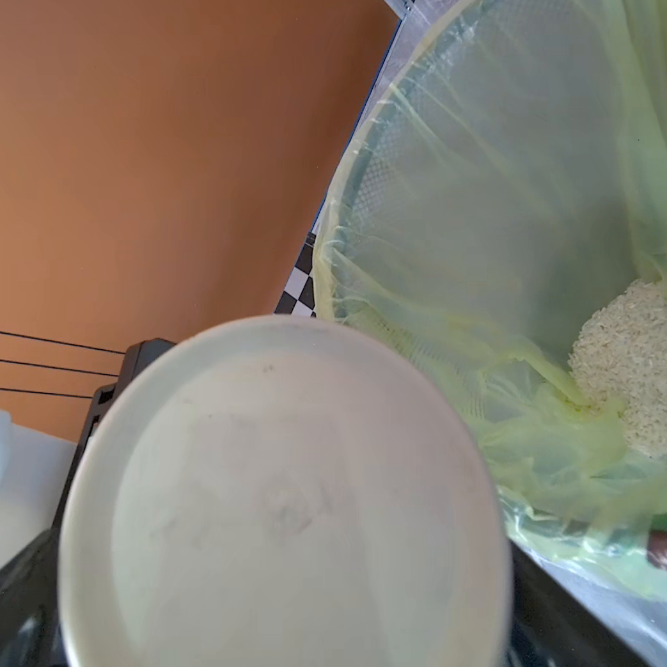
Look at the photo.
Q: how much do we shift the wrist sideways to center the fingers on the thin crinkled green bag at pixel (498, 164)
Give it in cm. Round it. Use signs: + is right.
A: 14
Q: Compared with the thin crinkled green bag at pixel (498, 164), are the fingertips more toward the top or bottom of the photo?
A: bottom
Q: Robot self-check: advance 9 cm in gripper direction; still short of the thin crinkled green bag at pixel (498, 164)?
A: yes
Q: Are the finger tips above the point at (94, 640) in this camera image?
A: yes
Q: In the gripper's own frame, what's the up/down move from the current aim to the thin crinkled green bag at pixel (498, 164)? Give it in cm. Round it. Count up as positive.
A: 4
